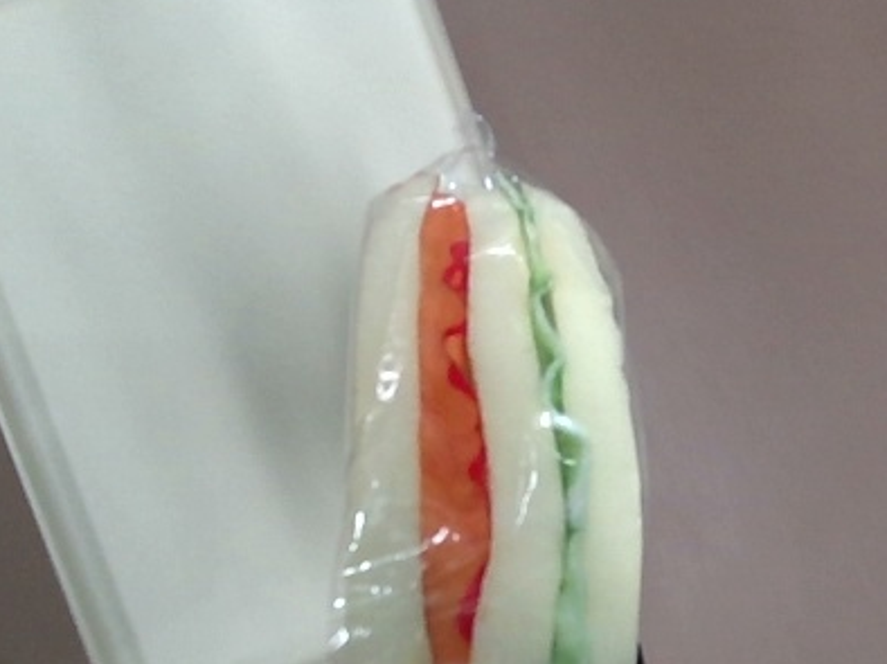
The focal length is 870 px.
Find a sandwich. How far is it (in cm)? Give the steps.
Location: (487, 604)
Opposite edges: (347, 546), (640, 546)
Apparent span = 640 - 347 = 293 px
Real span ≈ 5.1 cm
Depth = focal length × real span / apparent span = 870 × 5.1 / 293 = 15.1 cm
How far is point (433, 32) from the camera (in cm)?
44.2
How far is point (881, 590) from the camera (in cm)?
47.0
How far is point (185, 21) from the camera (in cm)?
43.0
